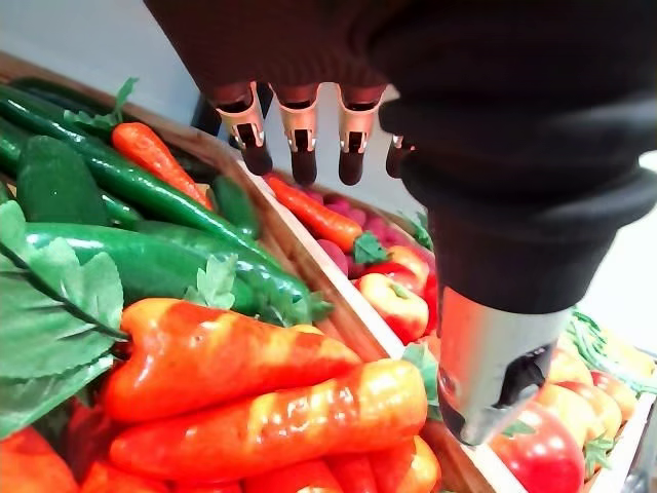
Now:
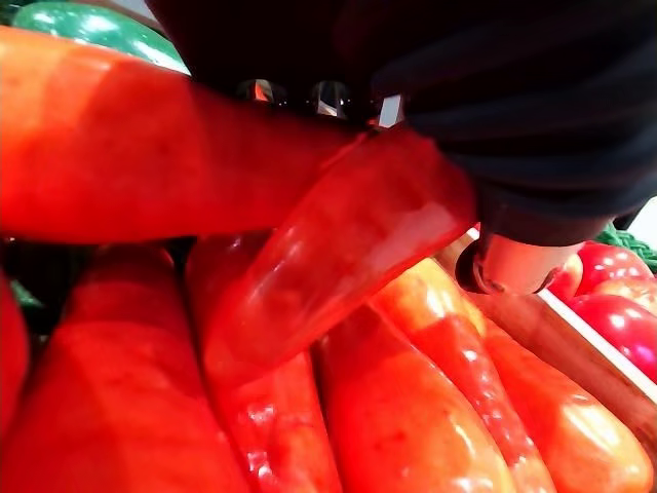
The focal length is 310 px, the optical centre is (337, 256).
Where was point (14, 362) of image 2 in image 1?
out of view
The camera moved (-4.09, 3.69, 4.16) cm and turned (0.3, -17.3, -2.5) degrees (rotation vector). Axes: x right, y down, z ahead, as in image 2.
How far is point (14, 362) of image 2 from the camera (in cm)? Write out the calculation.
In image 1: out of view, so can't triangulate
Depth by eye ≈ 4.8 cm
